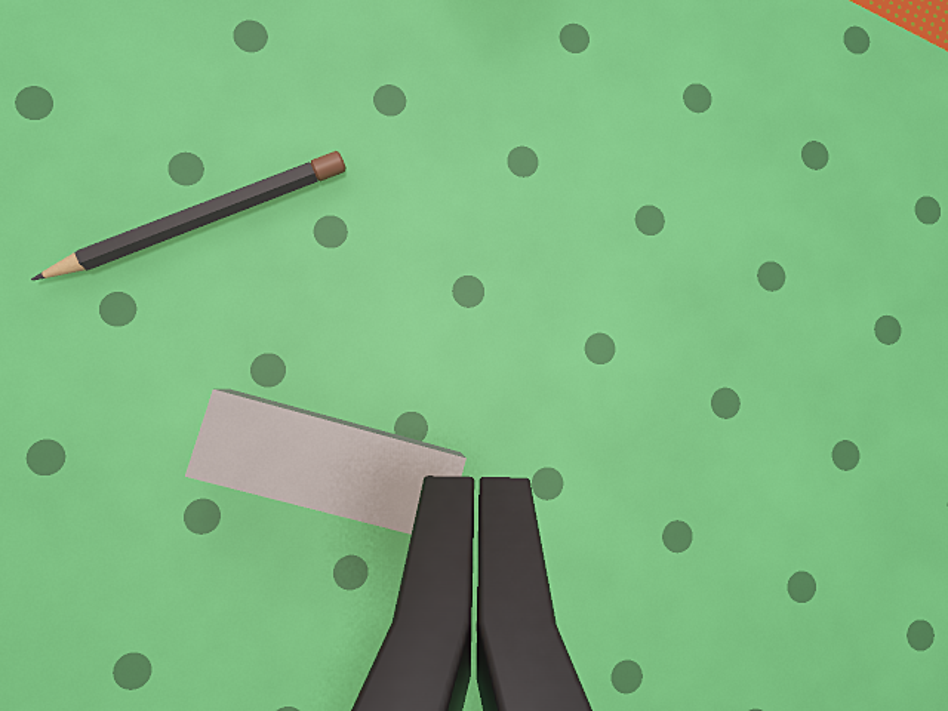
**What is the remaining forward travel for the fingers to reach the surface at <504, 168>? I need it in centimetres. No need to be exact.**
Roughly 16 centimetres

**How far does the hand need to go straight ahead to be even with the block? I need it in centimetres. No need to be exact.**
Roughly 7 centimetres

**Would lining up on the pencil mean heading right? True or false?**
False

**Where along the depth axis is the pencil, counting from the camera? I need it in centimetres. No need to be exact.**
Roughly 21 centimetres

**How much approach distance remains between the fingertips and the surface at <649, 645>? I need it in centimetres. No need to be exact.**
Roughly 5 centimetres

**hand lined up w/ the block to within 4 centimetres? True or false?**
False

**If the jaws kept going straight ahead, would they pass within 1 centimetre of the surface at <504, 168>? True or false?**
False

